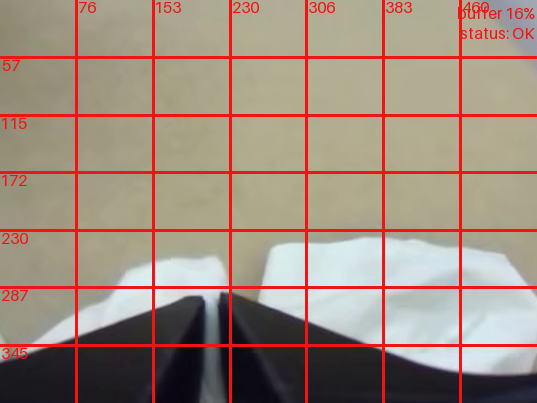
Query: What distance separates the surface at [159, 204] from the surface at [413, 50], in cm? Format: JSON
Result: {"result_cm": 22.9}
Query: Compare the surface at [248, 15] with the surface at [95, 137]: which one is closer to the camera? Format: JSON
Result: {"result": "surface at [95, 137]"}
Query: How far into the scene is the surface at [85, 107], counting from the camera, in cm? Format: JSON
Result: {"result_cm": 25.0}
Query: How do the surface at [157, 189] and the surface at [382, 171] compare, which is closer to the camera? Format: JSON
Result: {"result": "surface at [157, 189]"}
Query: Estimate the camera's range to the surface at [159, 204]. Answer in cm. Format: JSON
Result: {"result_cm": 23.4}
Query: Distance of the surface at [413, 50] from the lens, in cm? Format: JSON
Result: {"result_cm": 34.6}
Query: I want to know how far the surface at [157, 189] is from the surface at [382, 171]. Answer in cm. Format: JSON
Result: {"result_cm": 12.9}
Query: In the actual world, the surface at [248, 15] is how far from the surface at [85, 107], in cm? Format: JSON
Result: {"result_cm": 13.4}
